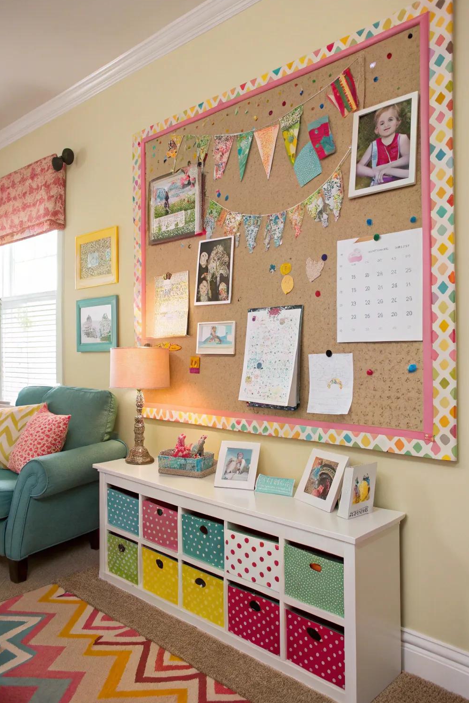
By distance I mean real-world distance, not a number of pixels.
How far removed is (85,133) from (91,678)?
294 centimetres

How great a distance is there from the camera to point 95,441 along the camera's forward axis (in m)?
2.79

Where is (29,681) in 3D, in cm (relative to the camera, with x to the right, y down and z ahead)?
(-67, 108, 166)

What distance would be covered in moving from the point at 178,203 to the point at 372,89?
106 cm

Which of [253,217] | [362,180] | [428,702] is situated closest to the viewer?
[428,702]

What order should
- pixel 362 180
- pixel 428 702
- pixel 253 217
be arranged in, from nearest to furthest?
pixel 428 702 < pixel 362 180 < pixel 253 217

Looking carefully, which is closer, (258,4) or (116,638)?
(116,638)

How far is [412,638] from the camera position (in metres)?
1.74

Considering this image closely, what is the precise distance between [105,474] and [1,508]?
498 mm

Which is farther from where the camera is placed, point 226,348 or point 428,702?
point 226,348

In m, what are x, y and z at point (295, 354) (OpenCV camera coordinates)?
(0.25, 0.01, 2.05)

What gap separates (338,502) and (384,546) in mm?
230

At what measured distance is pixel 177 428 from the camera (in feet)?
8.53

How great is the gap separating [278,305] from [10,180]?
267cm

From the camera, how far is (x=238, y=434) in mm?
2294

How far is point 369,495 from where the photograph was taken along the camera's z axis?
1741mm

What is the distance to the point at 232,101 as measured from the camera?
2.31 metres

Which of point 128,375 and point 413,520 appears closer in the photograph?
point 413,520

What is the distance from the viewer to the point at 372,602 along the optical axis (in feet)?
5.24

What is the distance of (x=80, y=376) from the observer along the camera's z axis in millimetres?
3272

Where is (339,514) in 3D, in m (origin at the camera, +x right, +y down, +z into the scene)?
(0.35, 0.54, 1.70)

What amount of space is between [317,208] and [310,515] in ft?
3.80

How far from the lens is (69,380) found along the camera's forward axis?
11.0ft
